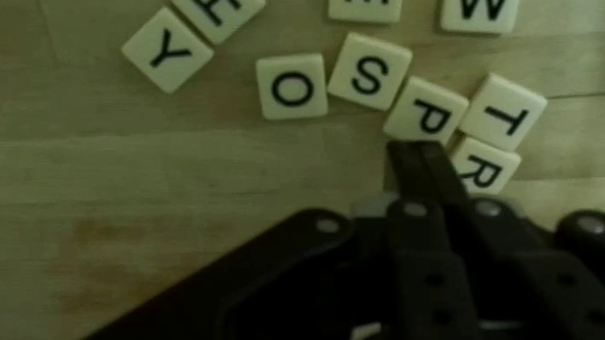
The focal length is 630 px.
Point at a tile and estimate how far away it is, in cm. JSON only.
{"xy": [169, 54], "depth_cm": 17.2}
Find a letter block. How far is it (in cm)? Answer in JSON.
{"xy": [424, 120], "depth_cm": 17.8}
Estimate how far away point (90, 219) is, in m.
0.206
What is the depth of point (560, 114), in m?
0.180
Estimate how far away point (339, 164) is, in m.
0.191
